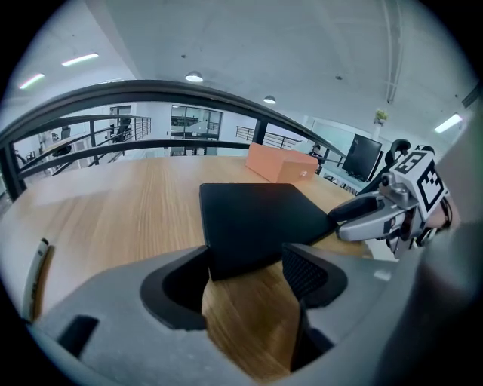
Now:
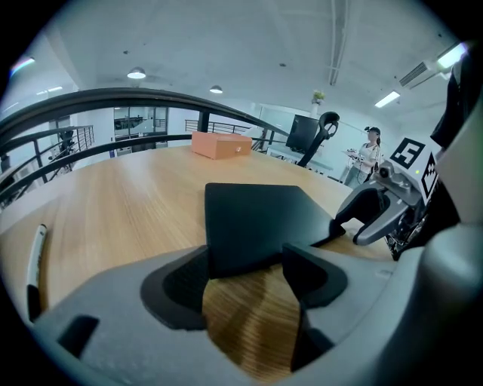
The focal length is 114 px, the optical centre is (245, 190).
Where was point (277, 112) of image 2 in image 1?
[333, 129]
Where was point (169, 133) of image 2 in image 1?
[220, 137]
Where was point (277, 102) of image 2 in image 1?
[331, 117]
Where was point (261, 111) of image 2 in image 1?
[313, 124]
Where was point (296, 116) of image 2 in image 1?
[356, 136]
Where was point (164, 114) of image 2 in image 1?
[218, 118]
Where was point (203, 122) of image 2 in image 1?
[259, 132]
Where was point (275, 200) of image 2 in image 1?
moved
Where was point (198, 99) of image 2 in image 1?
[254, 104]
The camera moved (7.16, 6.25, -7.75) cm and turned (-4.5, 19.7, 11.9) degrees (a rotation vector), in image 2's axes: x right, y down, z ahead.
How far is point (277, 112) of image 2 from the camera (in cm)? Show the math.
Same point in image 1: (333, 129)
Lens distortion: too large to triangulate
Depth ~ 496.5 cm
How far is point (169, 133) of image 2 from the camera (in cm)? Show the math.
Same point in image 1: (220, 137)
Lens distortion: too large to triangulate
Depth ~ 592.1 cm
